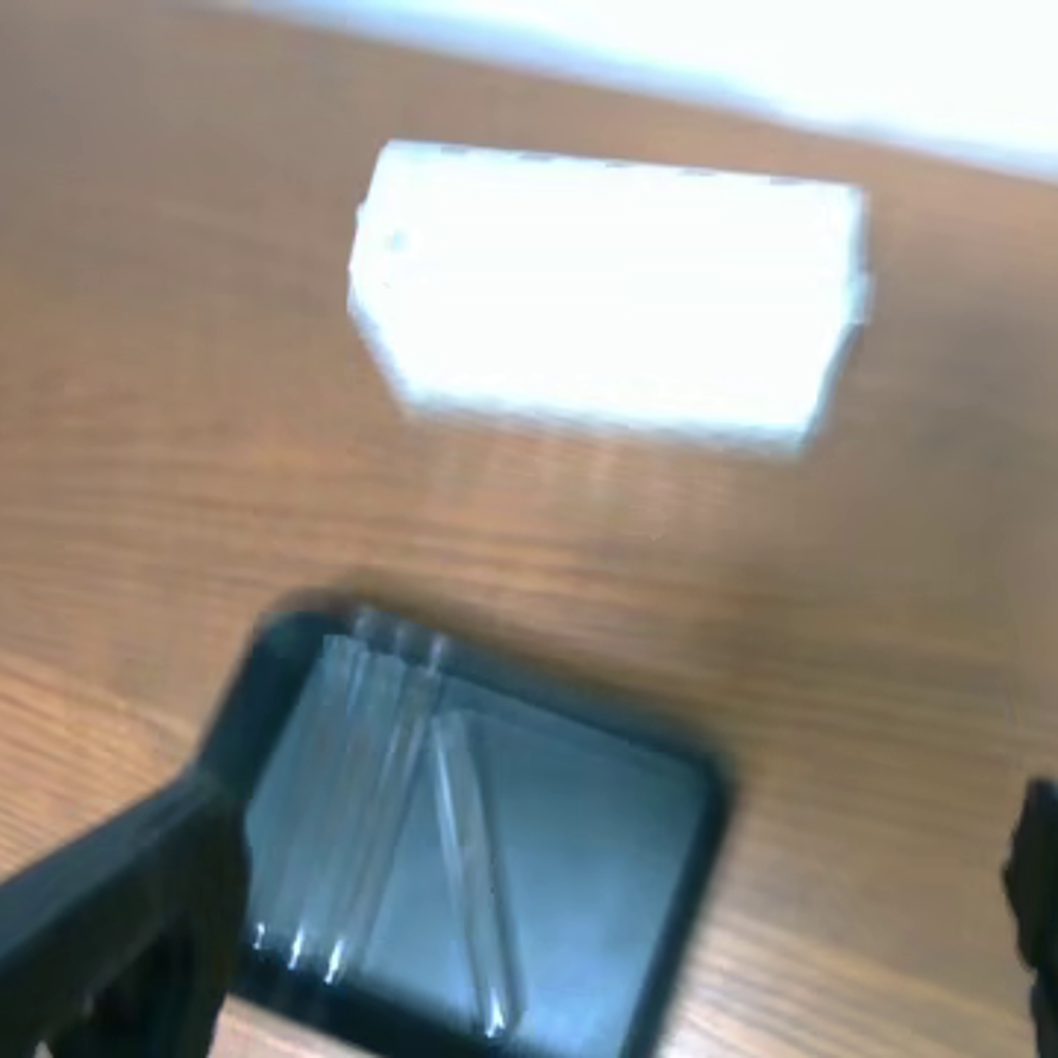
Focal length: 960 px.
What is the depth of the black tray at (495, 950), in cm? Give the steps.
True span: about 18.7 cm
Opposite edges: (220, 775), (689, 927)
Span in the image = sqrt((689 - 220)^2 + (927 - 775)^2) = 493 px
Distance from the camera = focal length * true span / span in the image = 960 * 18.7 / 493 = 36.4 cm
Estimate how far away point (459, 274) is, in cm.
35.2
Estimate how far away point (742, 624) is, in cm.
38.9
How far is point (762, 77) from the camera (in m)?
0.473
